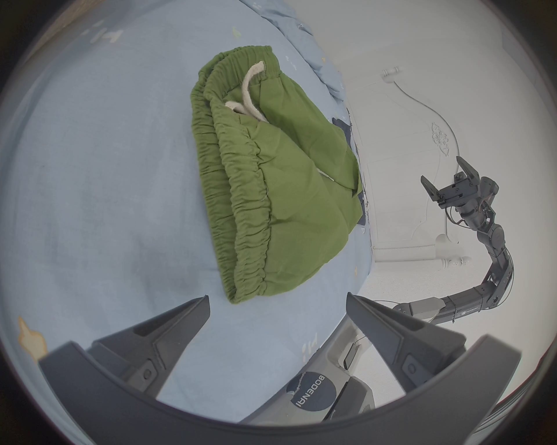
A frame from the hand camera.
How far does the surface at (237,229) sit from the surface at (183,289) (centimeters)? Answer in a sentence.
distance from the surface at (183,289) to the surface at (237,229) is roughly 6 centimeters
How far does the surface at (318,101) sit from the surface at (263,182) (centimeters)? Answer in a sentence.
distance from the surface at (263,182) to the surface at (318,101) is roughly 47 centimeters
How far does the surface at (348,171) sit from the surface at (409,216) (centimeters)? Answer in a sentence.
distance from the surface at (409,216) to the surface at (348,171) is roughly 62 centimeters
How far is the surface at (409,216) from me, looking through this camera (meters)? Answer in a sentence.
The surface at (409,216) sits 0.67 meters from the camera.
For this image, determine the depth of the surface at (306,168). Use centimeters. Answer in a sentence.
The z-distance from the camera to the surface at (306,168) is 13 centimeters.
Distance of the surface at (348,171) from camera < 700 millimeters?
yes
